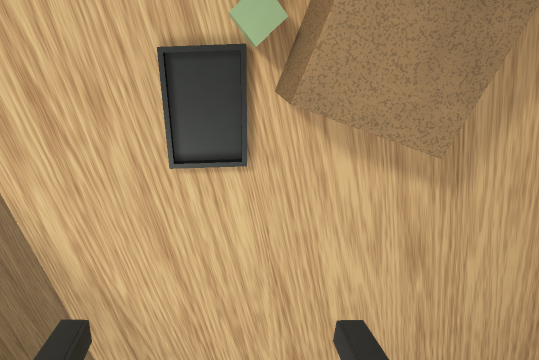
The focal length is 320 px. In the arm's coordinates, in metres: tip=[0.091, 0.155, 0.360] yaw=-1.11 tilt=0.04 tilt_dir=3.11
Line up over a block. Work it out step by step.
Block: at (258, 18)
Going straight down, the gripper lands at: (220, 136)
Gap right in the image ≈ 0.032 m
Gap up in the image ≈ 0.120 m
Image right, in the arm's axes = (cos(yaw), sin(yaw)) = (cos(-1.11), sin(-1.11)) = (0.445, -0.896)
Image up, in the arm's axes = (-sin(yaw), cos(yaw)) = (0.896, 0.445)
Move = gap right × image right + gap up × image up = 0.032 × (0.445, -0.896) + 0.120 × (0.896, 0.445) = (0.122, 0.025) m
New position = tip + move = (0.091, 0.155) + (0.122, 0.025) = (0.213, 0.180) m
Length of the move = √(0.122² + 0.025²) = 0.125 m
Lined up to begin with (within 0.02 m)? 0.125 ≥ 0.02, so no
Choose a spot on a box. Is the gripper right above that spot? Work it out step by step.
Box: at (401, 64)
Going straight down, the gripper lands at: (220, 136)
Gap right in the image ≈ 0.144 m
Gap up in the image ≈ 0.085 m
Image right, in the arm's axes = (cos(yaw), sin(yaw)) = (cos(-1.11), sin(-1.11)) = (0.445, -0.896)
Image up, in the arm's axes = (-sin(yaw), cos(yaw)) = (0.896, 0.445)
Move = gap right × image right + gap up × image up = 0.144 × (0.445, -0.896) + 0.085 × (0.896, 0.445) = (0.140, -0.091) m
New position = tip + move = (0.091, 0.155) + (0.140, -0.091) = (0.231, 0.064) m
Length of the move = √(0.140² + (-0.091)²) = 0.167 m
Lined up (within 0.02 m)? 0.167 ≥ 0.02, so no
